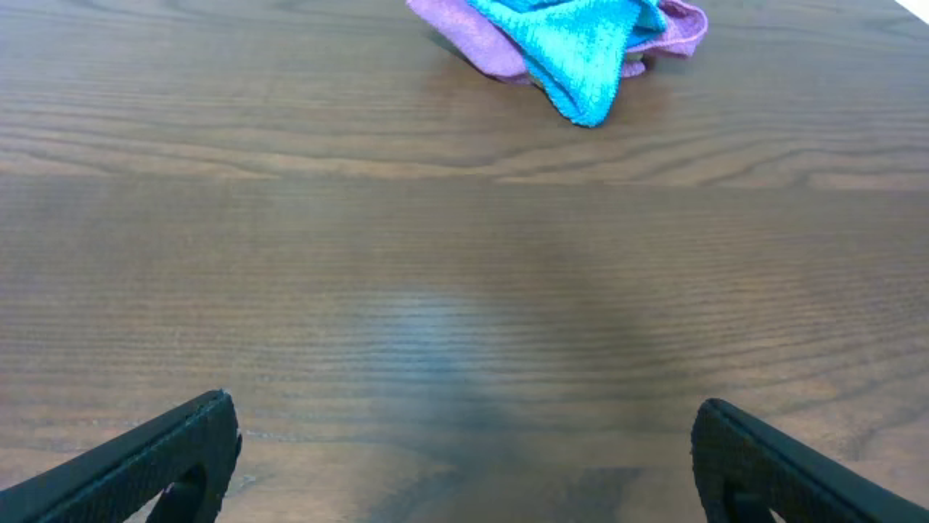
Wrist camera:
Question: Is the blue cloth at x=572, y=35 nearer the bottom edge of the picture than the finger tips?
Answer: no

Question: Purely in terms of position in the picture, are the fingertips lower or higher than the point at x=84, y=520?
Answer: higher

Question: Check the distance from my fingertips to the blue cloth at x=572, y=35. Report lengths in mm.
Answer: roughly 313 mm

